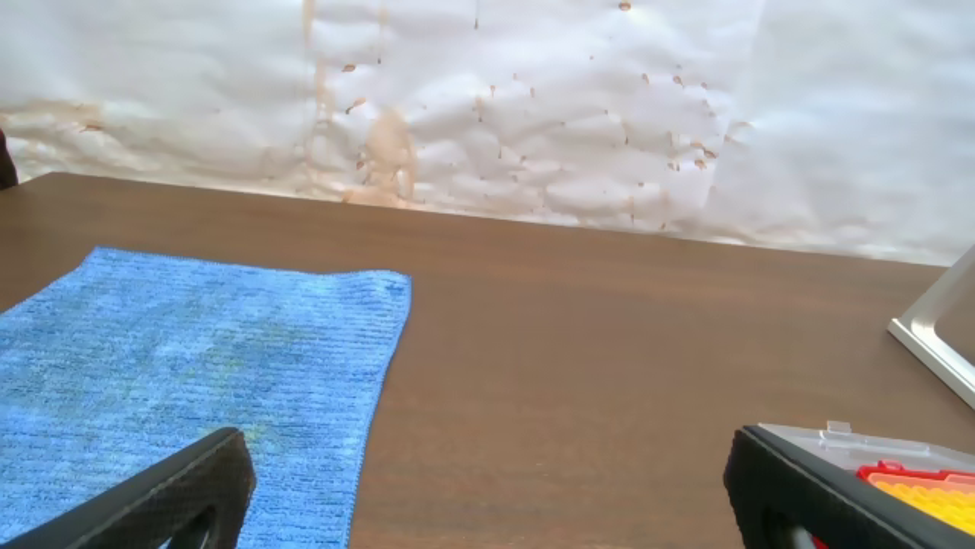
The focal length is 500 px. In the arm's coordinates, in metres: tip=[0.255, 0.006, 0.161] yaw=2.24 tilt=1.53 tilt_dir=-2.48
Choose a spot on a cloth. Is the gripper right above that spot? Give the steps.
Cloth: pixel (163, 348)
Spot straight below the gripper: below the picture
Gap right in the picture ≈ -0.221 m
Gap up in the picture ≈ 0.199 m
Picture right, in the arm's axes = (cos(yaw), sin(yaw)) = (cos(2.24), sin(2.24)) = (-0.620, 0.784)
Picture up, in the arm's axes = (-sin(yaw), cos(yaw)) = (-0.784, -0.620)
Move = gap right * picture right + gap up * picture up = -0.221 * (-0.620, 0.784) + 0.199 * (-0.784, -0.620) = (-0.019, -0.297) m
Target = tip + move = (0.255, 0.006) + (-0.019, -0.297) = (0.236, -0.291) m
Length of the move = sqrt((-0.019)^2 + (-0.297)^2) = 0.298 m
Lined up (within 0.02 m)? 0.298 >= 0.02, so no
